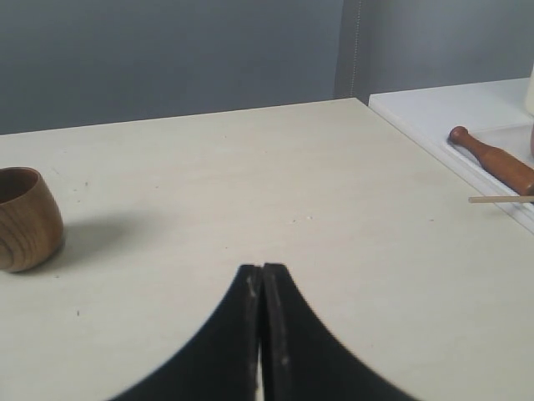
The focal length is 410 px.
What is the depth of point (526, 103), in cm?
63.2
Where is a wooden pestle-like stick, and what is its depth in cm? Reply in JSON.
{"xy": [494, 161], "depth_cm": 46.9}
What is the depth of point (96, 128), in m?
0.63
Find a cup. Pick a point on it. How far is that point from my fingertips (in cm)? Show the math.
Where the fingertips would meet: at (264, 293), depth ≈ 12.0 cm
Cup: at (27, 219), depth ≈ 34.5 cm
Ahead = object depth − fingertip depth = 34.5 − 12.0 = 22.5 cm
Right of the fingertips ≈ -19.8 cm
Down from the fingertips ≈ -0.2 cm
Total distance = √(ahead² + right² + down²) = √(22.5² + (-19.8)² + (-0.2)²) = 30.0 cm
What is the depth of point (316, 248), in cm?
39.5
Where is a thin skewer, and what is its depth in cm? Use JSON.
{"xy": [501, 200], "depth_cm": 42.7}
